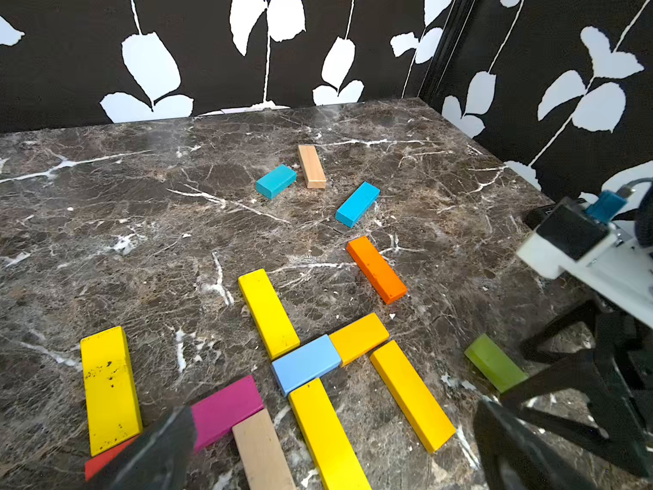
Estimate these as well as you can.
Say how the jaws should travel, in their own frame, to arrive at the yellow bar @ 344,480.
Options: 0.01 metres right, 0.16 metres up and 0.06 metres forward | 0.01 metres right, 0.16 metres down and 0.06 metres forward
0.01 metres right, 0.16 metres down and 0.06 metres forward
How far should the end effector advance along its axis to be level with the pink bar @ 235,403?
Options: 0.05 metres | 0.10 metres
0.10 metres
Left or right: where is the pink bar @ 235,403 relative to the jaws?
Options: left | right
left
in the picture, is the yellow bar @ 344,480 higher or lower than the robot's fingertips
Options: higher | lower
lower
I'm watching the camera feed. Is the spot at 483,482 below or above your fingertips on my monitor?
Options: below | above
below
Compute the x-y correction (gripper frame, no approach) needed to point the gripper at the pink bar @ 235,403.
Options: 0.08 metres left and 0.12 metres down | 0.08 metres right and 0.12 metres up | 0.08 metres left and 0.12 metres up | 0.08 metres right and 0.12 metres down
0.08 metres left and 0.12 metres down
